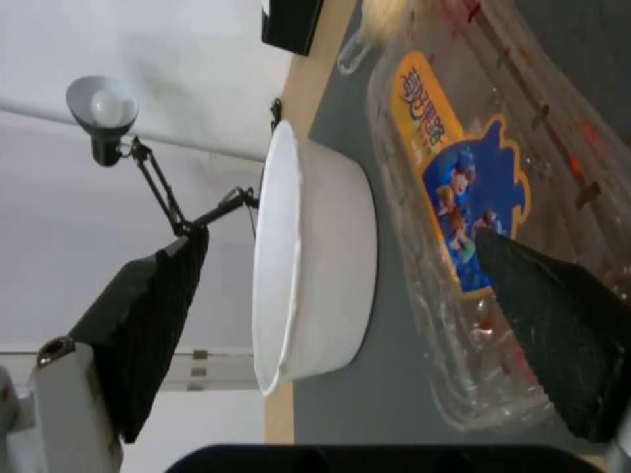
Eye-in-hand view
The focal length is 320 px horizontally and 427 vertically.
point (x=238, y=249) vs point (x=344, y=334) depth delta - 867 mm.
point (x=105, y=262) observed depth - 929 mm.
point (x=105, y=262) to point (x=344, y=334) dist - 896 mm.
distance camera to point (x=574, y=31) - 159 mm.
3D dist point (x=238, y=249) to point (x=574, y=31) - 1105 mm.
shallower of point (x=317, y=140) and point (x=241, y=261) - Point (x=317, y=140).
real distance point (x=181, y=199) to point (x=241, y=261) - 262 mm.
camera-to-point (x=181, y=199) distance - 1049 mm.
